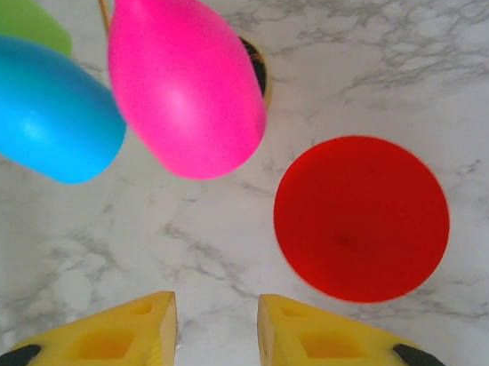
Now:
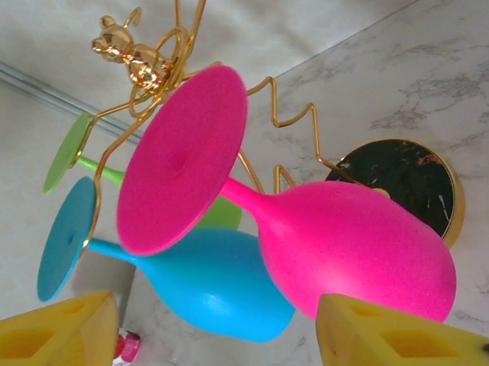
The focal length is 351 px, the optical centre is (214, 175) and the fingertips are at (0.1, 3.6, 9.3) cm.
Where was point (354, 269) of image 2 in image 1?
[196, 90]
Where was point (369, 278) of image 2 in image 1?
[207, 102]
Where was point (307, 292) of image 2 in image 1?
[147, 106]
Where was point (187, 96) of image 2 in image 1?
out of view
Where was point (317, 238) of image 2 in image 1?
[173, 42]
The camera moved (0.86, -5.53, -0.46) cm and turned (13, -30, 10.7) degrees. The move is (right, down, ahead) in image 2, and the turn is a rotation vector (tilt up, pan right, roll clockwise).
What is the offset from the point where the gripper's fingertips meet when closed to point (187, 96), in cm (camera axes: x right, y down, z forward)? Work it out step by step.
Same point in image 1: out of view, so can't triangulate
Estimated depth: about 13.8 cm
Right of the camera = (x - centre x) * depth / focal length = (187 - 214) * 13.8 / 351 = -1.1 cm
Down from the camera = (y - centre y) * depth / focal length = (96 - 175) * 13.8 / 351 = -3.1 cm
Offset = (right, down, depth) - fingertips = (-1.1, -3.1, 13.8) - (0.1, 3.6, 9.3) = (-1.2, -6.7, 4.5) cm
Would closing now pinch that exact spot? no
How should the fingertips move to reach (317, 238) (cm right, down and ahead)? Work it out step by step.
Same point in image 1: (173, 42)
Lens distortion: small
Corrected for the turn = (173, 42) rotated by (-13, 30, -10.7) degrees = (344, 115)
Disparity in y = 115 - 238 = -123 px
Pixels from centre = 115 - 175 = -60 px
Depth = (focal length * move down - pixels from centre * move ahead) / disparity = (351 * (-5.53) - (-60) * (-0.46)) / (-123) = (-1941.03 - 27.6) / (-123) = -1968.63 / (-123) = 16.0 cm
Right of the camera = (x - centre x) * depth / focal length = (317 - 214) * 16.0 / 351 = 4.7 cm
Down from the camera = (y - centre y) * depth / focal length = (238 - 175) * 16.0 / 351 = 2.9 cm
Offset = (right, down, depth) - fingertips = (4.7, 2.9, 16.0) - (0.1, 3.6, 9.3) = (4.6, -0.7, 6.7) cm
Would closing now pinch that exact spot? no
